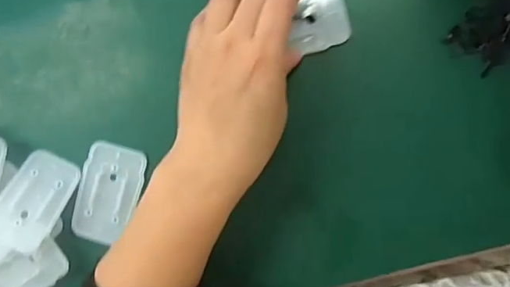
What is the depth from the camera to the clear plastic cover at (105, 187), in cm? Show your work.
Edges: (121, 146), (94, 242)
Actual span across the view ≈ 7.2 cm
Span in pixels = √((121 - 94)² + (242 - 146)²) = 100 px
Focal length ≈ 480 px
Distance = focal length × actual span / span in pixels = 480 × 7.2 / 100 = 34.6 cm
